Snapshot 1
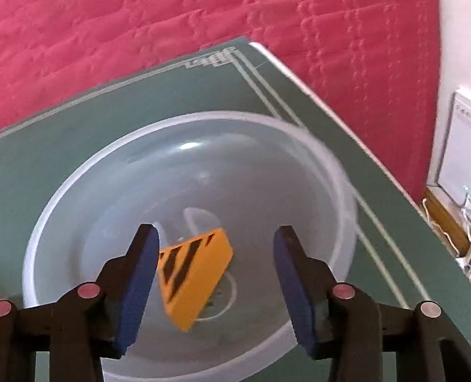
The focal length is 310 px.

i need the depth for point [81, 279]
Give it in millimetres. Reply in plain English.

Somewhere near 198 mm.

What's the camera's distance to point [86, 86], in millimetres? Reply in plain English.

Point [86, 86] sits about 484 mm away.

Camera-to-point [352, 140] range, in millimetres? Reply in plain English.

That's 247 mm.

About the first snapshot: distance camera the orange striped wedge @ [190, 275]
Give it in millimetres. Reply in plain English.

154 mm, roughly.

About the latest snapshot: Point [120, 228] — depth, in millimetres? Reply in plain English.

230 mm or so.

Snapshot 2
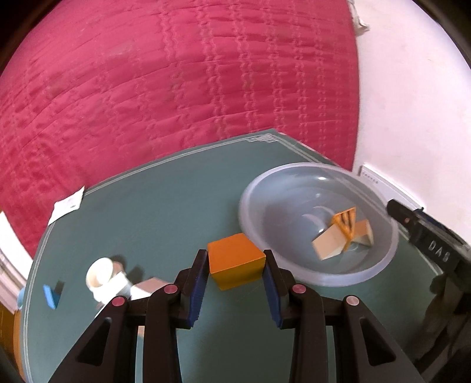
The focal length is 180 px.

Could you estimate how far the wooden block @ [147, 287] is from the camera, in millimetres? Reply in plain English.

Depth: 166 mm.

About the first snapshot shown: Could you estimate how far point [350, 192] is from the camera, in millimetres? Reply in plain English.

It's about 168 mm away.

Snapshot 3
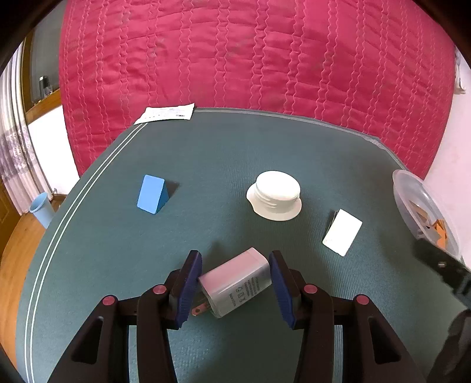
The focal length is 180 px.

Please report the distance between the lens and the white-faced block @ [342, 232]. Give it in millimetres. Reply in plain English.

Roughly 159 mm from the viewpoint.

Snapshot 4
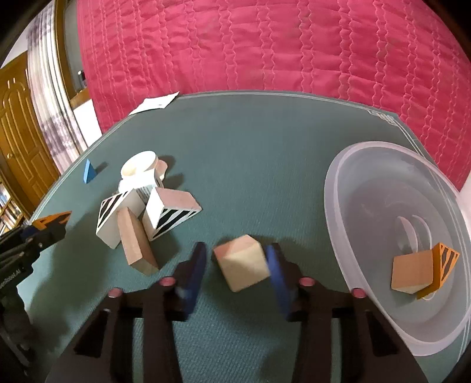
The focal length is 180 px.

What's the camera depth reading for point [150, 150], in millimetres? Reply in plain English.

Approximately 259 mm.

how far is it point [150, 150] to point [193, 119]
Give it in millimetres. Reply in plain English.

Best guess: 109 mm.

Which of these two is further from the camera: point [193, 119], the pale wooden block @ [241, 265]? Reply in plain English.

point [193, 119]

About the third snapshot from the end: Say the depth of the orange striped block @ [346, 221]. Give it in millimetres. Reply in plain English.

Close to 190 mm.

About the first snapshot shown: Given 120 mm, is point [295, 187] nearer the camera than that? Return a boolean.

false

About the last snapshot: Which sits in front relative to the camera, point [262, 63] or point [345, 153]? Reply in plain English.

Point [345, 153], it seems.

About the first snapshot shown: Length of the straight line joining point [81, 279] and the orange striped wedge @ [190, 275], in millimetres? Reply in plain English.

About 102 mm apart.

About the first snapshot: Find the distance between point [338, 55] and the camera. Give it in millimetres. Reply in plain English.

About 534 mm.

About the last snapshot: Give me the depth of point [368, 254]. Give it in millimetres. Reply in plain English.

The depth is 114 mm.

